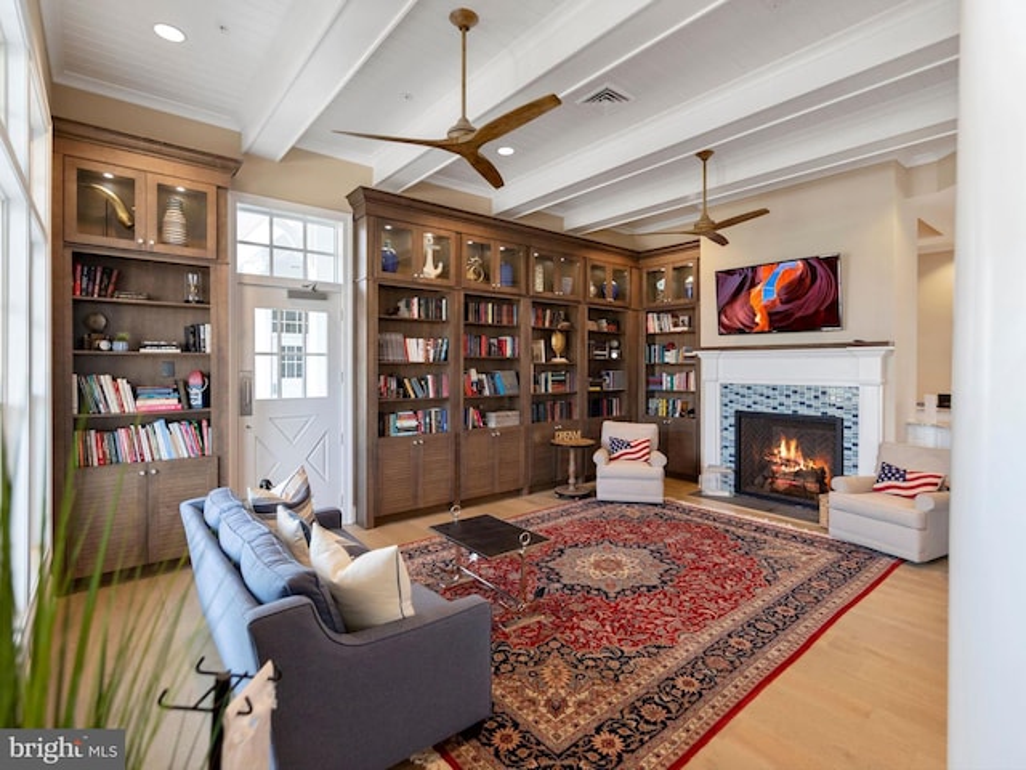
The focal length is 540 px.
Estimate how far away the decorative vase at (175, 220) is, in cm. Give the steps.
Opposite edges: (174, 195), (173, 245)
Actual span ≈ 35.8 cm
Apparent span = √((174 − 173)² + (245 − 195)²) = 50 px
Depth = focal length × actual span / apparent span = 540 × 35.8 / 50 = 386.6 cm
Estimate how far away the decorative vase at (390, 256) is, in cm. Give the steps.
Opposite edges: (389, 241), (390, 272)
Actual span ≈ 28.6 cm
Apparent span = √((390 − 389)² + (272 − 241)²) = 31 px
Depth = focal length × actual span / apparent span = 540 × 28.6 / 31 = 498.2 cm
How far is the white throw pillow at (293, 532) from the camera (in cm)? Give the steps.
Opposite edges: (278, 505), (310, 565)
Actual span ≈ 30.2 cm
Apparent span = √((310 − 278)² + (565 − 505)²) = 68 px
Depth = focal length × actual span / apparent span = 540 × 30.2 / 68 = 239.8 cm
